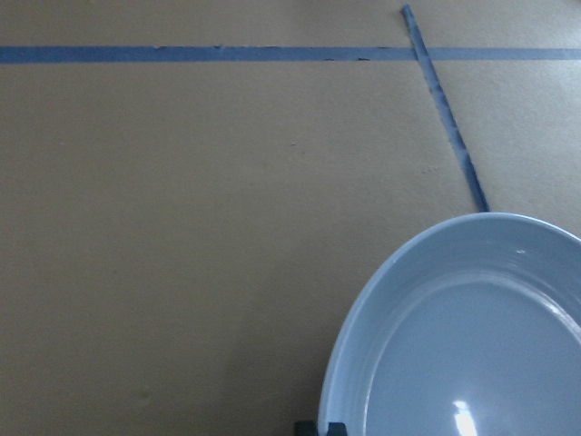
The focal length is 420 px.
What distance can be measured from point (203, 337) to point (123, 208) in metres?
0.07

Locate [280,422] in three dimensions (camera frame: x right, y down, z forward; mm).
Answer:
(-5, 90, 188)

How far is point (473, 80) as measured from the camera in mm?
311

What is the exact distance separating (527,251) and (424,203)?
0.07 metres

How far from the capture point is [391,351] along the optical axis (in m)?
0.19

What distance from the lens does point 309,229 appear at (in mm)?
224

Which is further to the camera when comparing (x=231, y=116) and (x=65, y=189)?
(x=231, y=116)

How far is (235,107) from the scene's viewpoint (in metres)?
0.23

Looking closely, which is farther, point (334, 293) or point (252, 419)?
point (334, 293)

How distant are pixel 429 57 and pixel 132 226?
23.6cm

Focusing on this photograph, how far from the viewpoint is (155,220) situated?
0.658 ft

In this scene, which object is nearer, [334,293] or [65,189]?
[65,189]

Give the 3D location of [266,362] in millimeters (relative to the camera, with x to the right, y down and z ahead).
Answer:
(-11, 66, 195)

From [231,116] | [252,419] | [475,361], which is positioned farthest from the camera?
[231,116]

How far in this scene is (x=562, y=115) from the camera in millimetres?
335

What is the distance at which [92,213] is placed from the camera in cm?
19.2

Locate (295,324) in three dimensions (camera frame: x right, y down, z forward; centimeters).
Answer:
(0.2, 5.1, 20.5)

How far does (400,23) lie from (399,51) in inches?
1.06

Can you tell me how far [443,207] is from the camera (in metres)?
0.26

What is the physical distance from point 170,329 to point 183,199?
6.2 centimetres

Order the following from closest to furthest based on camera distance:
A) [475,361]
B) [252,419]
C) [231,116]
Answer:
[252,419], [475,361], [231,116]

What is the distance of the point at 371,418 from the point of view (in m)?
0.18

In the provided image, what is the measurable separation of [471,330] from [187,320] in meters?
0.14
